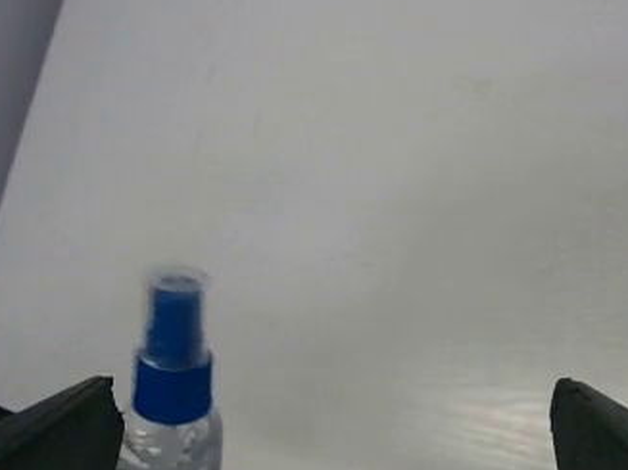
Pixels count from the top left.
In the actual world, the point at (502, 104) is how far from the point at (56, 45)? Roughly 572 mm
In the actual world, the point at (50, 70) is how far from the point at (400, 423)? Roughly 596 mm
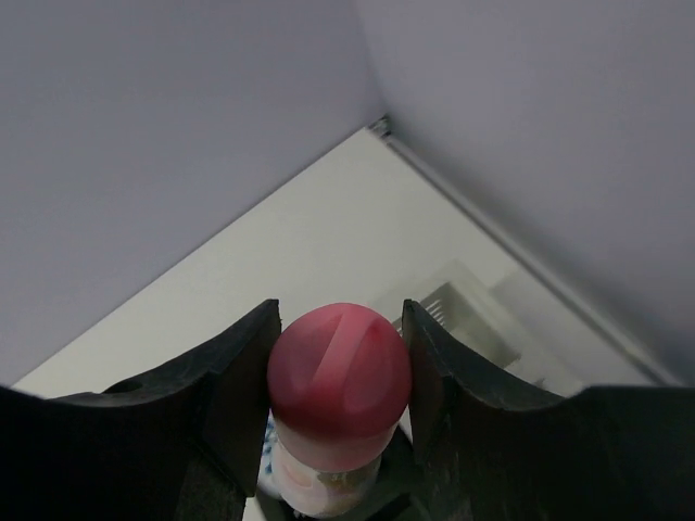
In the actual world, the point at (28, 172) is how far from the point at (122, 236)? Roughly 119 mm
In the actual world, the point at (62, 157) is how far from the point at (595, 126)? Roughly 457 mm
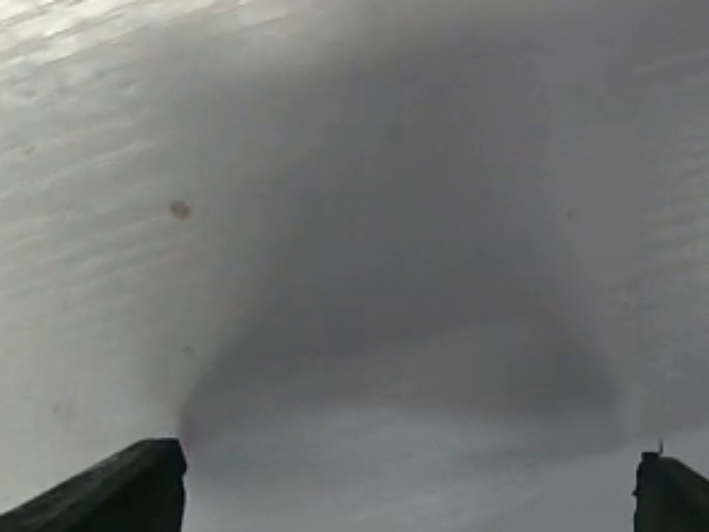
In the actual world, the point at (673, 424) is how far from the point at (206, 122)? Roughly 89 mm
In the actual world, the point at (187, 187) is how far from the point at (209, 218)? Roughly 6 mm
